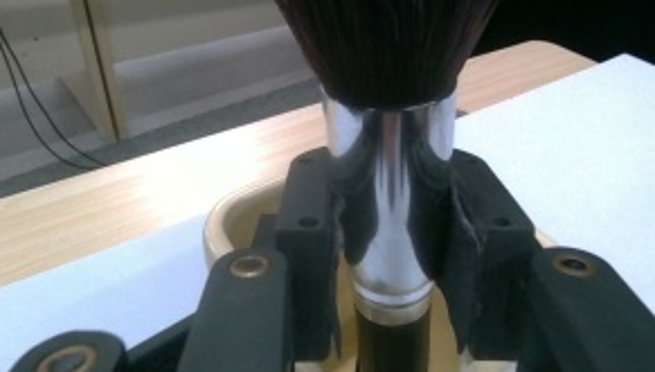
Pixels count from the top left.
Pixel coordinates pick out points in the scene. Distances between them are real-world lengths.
dist pixel 469,77 to pixel 381,213	17 in
depth offset pixel 633,170 relative to pixel 228,271	11 in
distance from camera to pixel 158,352	3 in
